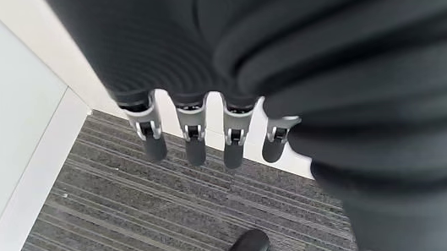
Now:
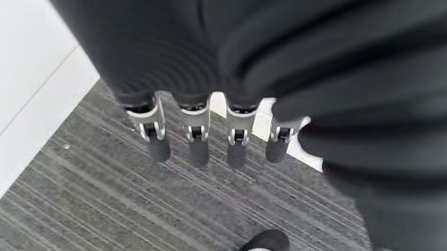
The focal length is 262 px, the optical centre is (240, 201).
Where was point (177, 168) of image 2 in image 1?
[161, 194]
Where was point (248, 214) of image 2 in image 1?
[229, 220]
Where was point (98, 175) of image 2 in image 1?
[96, 214]
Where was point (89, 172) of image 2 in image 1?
[88, 213]
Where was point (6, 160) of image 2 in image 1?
[18, 218]
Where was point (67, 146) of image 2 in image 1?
[65, 195]
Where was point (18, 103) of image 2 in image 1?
[17, 170]
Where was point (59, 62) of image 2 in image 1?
[43, 128]
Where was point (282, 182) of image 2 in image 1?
[253, 186]
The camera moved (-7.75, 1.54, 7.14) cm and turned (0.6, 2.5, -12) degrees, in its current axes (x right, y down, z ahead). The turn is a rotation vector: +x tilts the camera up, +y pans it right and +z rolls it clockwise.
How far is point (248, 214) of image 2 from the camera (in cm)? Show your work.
In image 1: (229, 220)
Lens distortion: small
Without the rotation = (229, 220) rotated by (-0.6, -2.5, 12) degrees = (214, 219)
Shift in x = 214 - 248 = -34 px
Pixels from centre = 214 - 240 = -26 px
Depth = (focal length · move right - pixels from centre · move ahead) / shift = (262 · (-7.75) - (-26) · 7.14) / (-34) = (-2030.5 - (-185.64)) / (-34) = -1844.86 / (-34) = 54.3 cm
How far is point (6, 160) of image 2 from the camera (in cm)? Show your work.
In image 1: (18, 218)
Lens distortion: small
Without the rotation = (18, 218) rotated by (-0.6, -2.5, 12) degrees = (-1, 172)
Shift in y = 172 - 160 = 12 px
Pixels from centre = 172 - 201 = -29 px
Depth = (focal length · move down - pixels from centre · move ahead) / shift = (262 · 1.54 - (-29) · 7.14) / 12 = (403.48 - (-207.06)) / 12 = 610.54 / 12 = 50.9 cm
